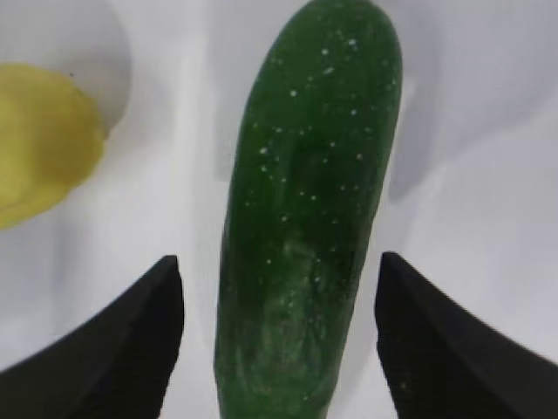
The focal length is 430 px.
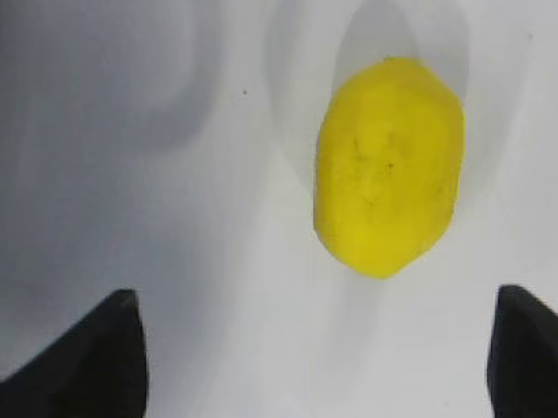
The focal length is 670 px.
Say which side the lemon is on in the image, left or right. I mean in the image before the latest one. Left
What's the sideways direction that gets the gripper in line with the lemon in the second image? Right
